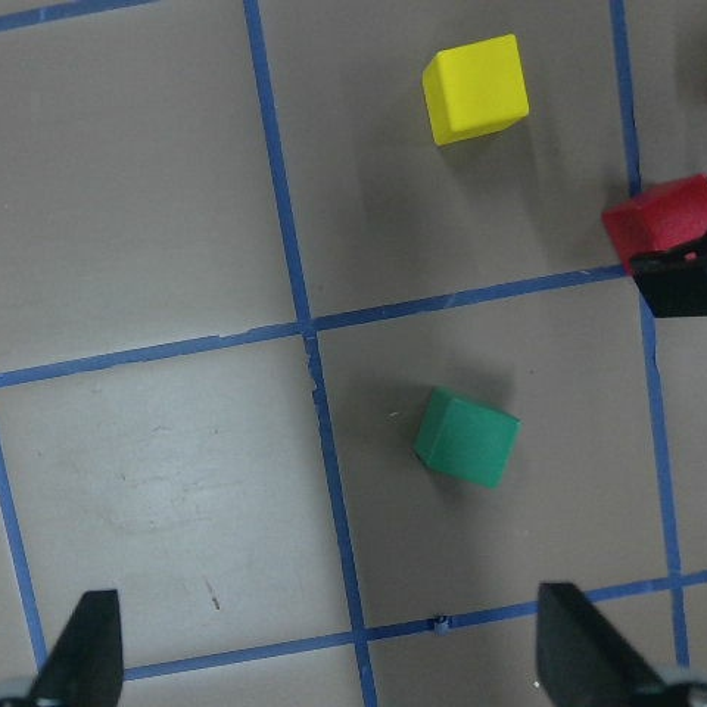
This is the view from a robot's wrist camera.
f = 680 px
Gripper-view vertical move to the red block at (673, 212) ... Up
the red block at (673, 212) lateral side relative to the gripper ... Right
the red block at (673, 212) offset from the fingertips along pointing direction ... 28.5 cm
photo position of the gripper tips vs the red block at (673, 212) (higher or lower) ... Lower
